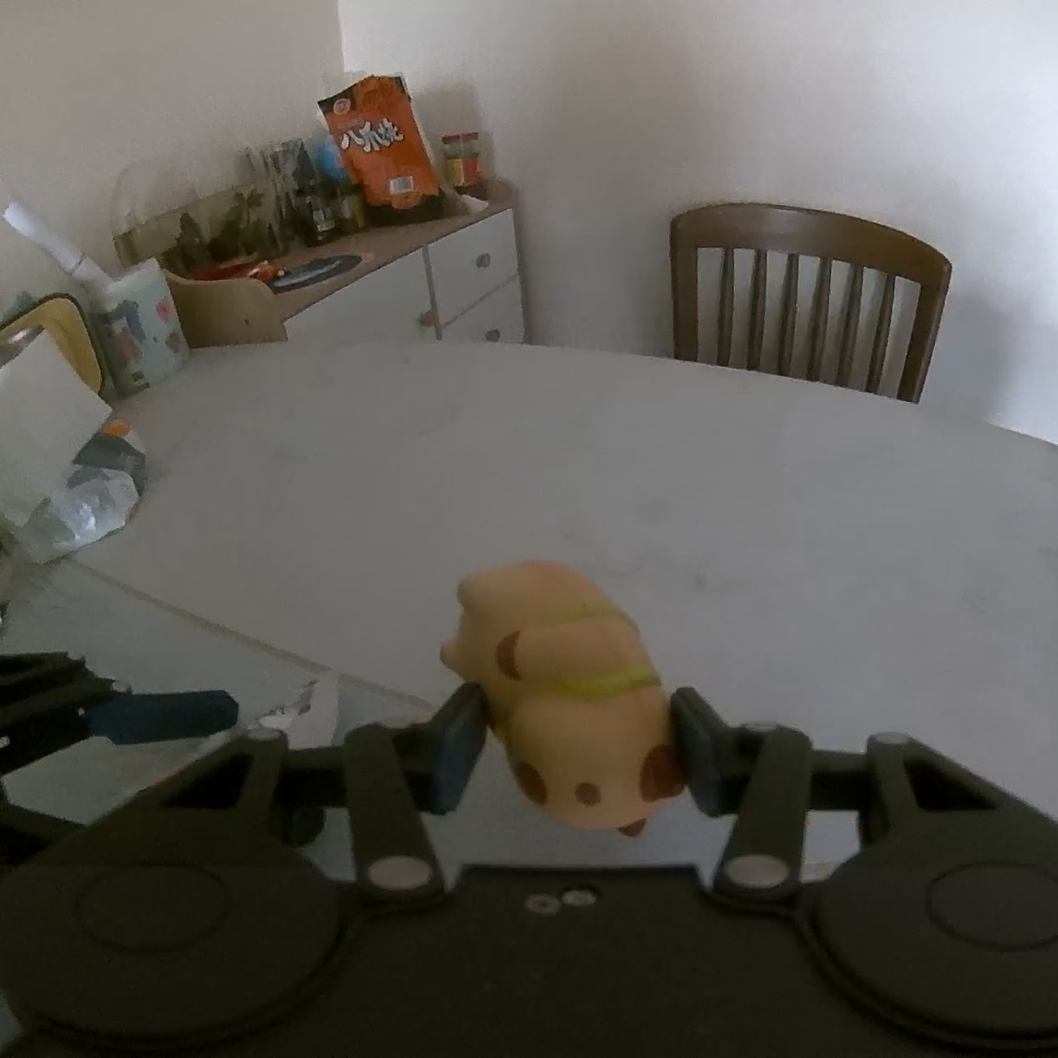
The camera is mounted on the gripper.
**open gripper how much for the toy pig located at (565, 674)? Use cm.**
About 3.7cm.

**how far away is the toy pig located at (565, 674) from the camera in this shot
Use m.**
0.124m or so.

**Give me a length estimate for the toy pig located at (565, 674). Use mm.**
It comes to about 67mm.

